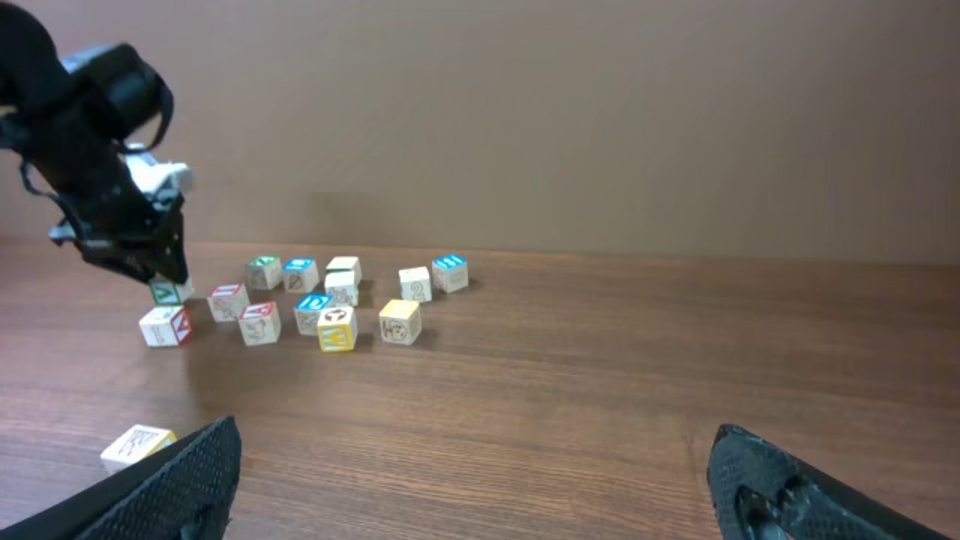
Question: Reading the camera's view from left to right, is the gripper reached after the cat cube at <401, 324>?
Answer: Yes

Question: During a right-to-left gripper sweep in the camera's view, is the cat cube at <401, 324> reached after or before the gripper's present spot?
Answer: After

